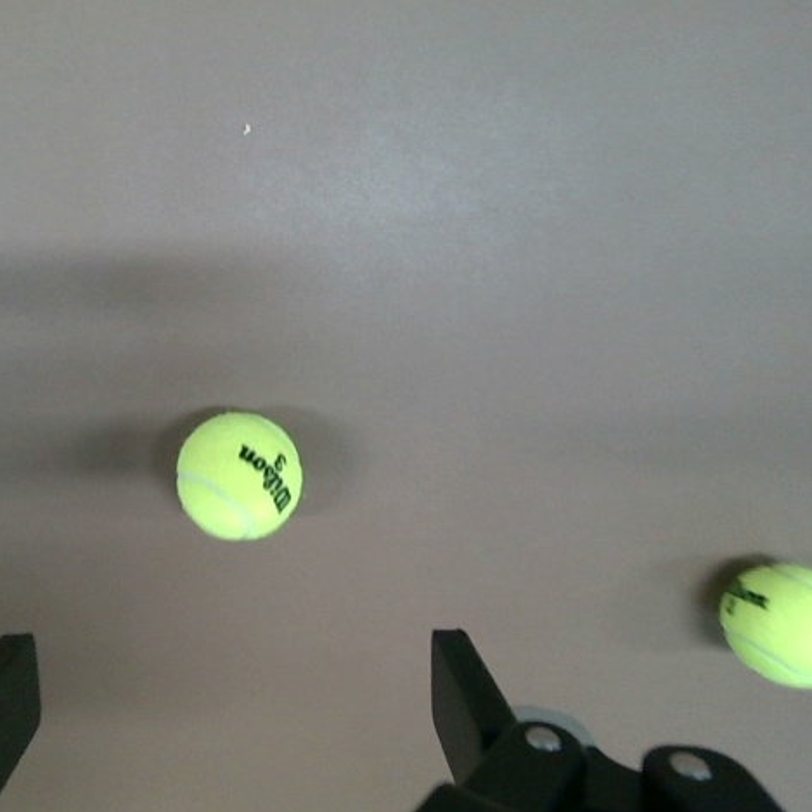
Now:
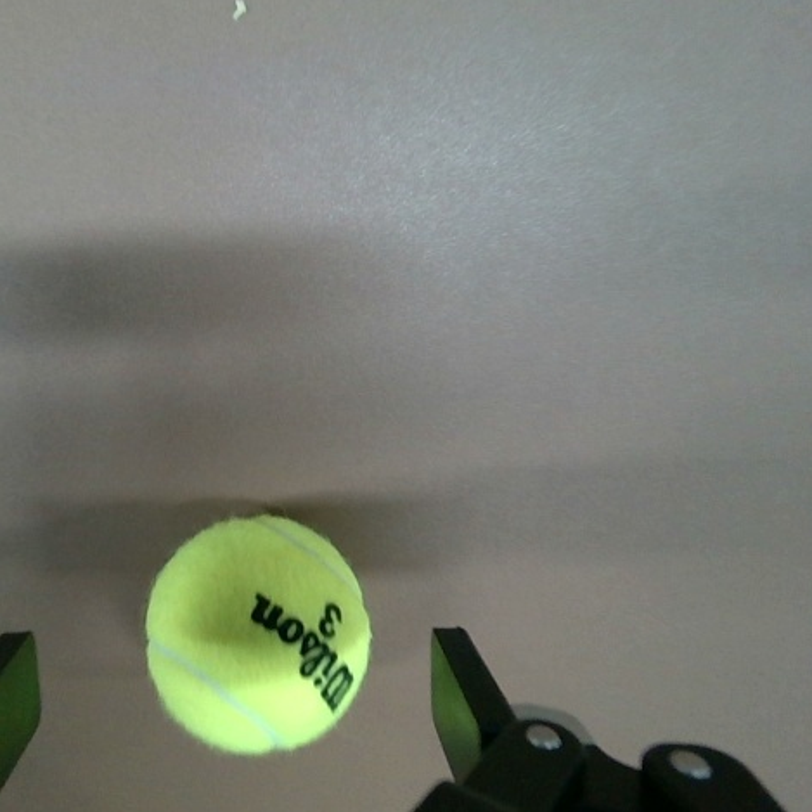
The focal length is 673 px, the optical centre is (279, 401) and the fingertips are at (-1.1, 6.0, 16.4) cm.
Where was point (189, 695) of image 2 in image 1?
[201, 496]
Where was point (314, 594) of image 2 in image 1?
[272, 448]
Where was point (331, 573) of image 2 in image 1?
[282, 442]
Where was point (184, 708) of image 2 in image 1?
[197, 506]
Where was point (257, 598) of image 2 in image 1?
[242, 446]
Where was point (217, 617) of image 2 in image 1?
[219, 455]
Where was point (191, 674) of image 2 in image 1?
[203, 484]
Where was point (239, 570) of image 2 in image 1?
[233, 434]
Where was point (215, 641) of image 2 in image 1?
[218, 467]
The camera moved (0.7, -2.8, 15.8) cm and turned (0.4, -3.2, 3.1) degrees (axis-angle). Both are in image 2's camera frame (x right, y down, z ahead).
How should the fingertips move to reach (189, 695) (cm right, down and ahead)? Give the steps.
Match in image 1: (201, 496)
Lens distortion: small
Without the rotation = (201, 496) rotated by (-0.4, 3.2, -3.1) degrees = (244, 503)
Disparity in y = 503 − 695 = -192 px
Pixels from centre = 503 − 401 = 102 px
Depth = (focal length × move down − pixels from centre × move ahead) ÷ disparity = (673 × (-2.8) − 102 × 15.8) ÷ (-192) = (-1884.4 − 1611.6) ÷ (-192) = -3496 ÷ (-192) = 18.2 cm
Right of the camera = (x − centre x) × depth ÷ focal length = (189 − 279) × 18.2 ÷ 673 = -2.4 cm
Down from the camera = (y − centre y) × depth ÷ focal length = (695 − 401) × 18.2 ÷ 673 = 8.0 cm
Offset = (right, down, depth) − fingertips = (-2.4, 8.0, 18.2) − (-1.1, 6.0, 16.4) = (-1.3, 2.0, 1.8) cm
Would closing now pinch that exact spot? no
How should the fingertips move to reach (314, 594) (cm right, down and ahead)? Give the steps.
Match in image 1: (272, 448)
Lens distortion: small
Without the rotation = (272, 448) rotated by (-0.4, 3.2, -3.1) degrees = (312, 452)
Disparity in y = 452 − 594 = -142 px
Pixels from centre = 452 − 401 = 51 px
Depth = (focal length × move down − pixels from centre × move ahead) ÷ disparity = (673 × (-2.8) − 51 × 15.8) ÷ (-142) = (-1884.4 − 805.8) ÷ (-142) = -2690.2 ÷ (-142) = 18.9 cm
Right of the camera = (x − centre x) × depth ÷ focal length = (314 − 279) × 18.9 ÷ 673 = 1.0 cm
Down from the camera = (y − centre y) × depth ÷ focal length = (594 − 401) × 18.9 ÷ 673 = 5.4 cm
Offset = (right, down, depth) − fingertips = (1.0, 5.4, 18.9) − (-1.1, 6.0, 16.4) = (2.1, -0.6, 2.5) cm
Would closing now pinch that exact spot? no
